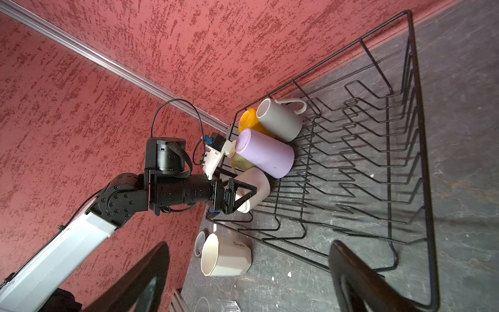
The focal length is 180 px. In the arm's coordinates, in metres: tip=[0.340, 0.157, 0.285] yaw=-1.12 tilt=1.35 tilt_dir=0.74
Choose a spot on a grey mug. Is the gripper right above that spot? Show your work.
Grey mug: at (280, 122)
Spot straight below the gripper: (414, 288)
Error right in the image ≈ -0.075 m
Error up in the image ≈ 0.305 m
Image right, in the arm's axes = (cos(yaw), sin(yaw)) = (cos(-1.12), sin(-1.12)) = (0.436, -0.900)
Image up, in the arm's axes = (-sin(yaw), cos(yaw)) = (0.900, 0.436)
Move = error right × image right + error up × image up = -0.075 × (0.436, -0.900) + 0.305 × (0.900, 0.436) = (0.242, 0.200) m
Target = tip + move = (0.340, 0.157) + (0.242, 0.200) = (0.582, 0.357) m
Length of the move = √(0.242² + 0.200²) = 0.314 m
Lined up (within 0.02 m)? 0.314 ≥ 0.02, so no
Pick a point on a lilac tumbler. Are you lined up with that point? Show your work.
Lilac tumbler: at (266, 155)
Spot straight below the gripper: (414, 288)
Error right in the image ≈ -0.121 m
Error up in the image ≈ 0.232 m
Image right, in the arm's axes = (cos(yaw), sin(yaw)) = (cos(-1.12), sin(-1.12)) = (0.436, -0.900)
Image up, in the arm's axes = (-sin(yaw), cos(yaw)) = (0.900, 0.436)
Move = error right × image right + error up × image up = -0.121 × (0.436, -0.900) + 0.232 × (0.900, 0.436) = (0.156, 0.210) m
Target = tip + move = (0.340, 0.157) + (0.156, 0.210) = (0.496, 0.367) m
Length of the move = √(0.156² + 0.210²) = 0.262 m
Lined up (within 0.02 m)? 0.262 ≥ 0.02, so no
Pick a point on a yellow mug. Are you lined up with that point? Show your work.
Yellow mug: at (248, 121)
Spot straight below the gripper: (414, 288)
Error right in the image ≈ -0.152 m
Error up in the image ≈ 0.358 m
Image right, in the arm's axes = (cos(yaw), sin(yaw)) = (cos(-1.12), sin(-1.12)) = (0.436, -0.900)
Image up, in the arm's axes = (-sin(yaw), cos(yaw)) = (0.900, 0.436)
Move = error right × image right + error up × image up = -0.152 × (0.436, -0.900) + 0.358 × (0.900, 0.436) = (0.256, 0.293) m
Target = tip + move = (0.340, 0.157) + (0.256, 0.293) = (0.596, 0.450) m
Length of the move = √(0.256² + 0.293²) = 0.389 m
Lined up (within 0.02 m)? 0.389 ≥ 0.02, so no
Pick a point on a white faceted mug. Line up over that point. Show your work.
White faceted mug: at (224, 259)
Spot straight below the gripper: (414, 288)
Error right in the image ≈ -0.299 m
Error up in the image ≈ 0.073 m
Image right, in the arm's axes = (cos(yaw), sin(yaw)) = (cos(-1.12), sin(-1.12)) = (0.436, -0.900)
Image up, in the arm's axes = (-sin(yaw), cos(yaw)) = (0.900, 0.436)
Move = error right × image right + error up × image up = -0.299 × (0.436, -0.900) + 0.073 × (0.900, 0.436) = (-0.065, 0.301) m
Target = tip + move = (0.340, 0.157) + (-0.065, 0.301) = (0.275, 0.458) m
Length of the move = √((-0.065)² + 0.301²) = 0.308 m
Lined up already (within 0.02 m)? 0.308 ≥ 0.02, so no
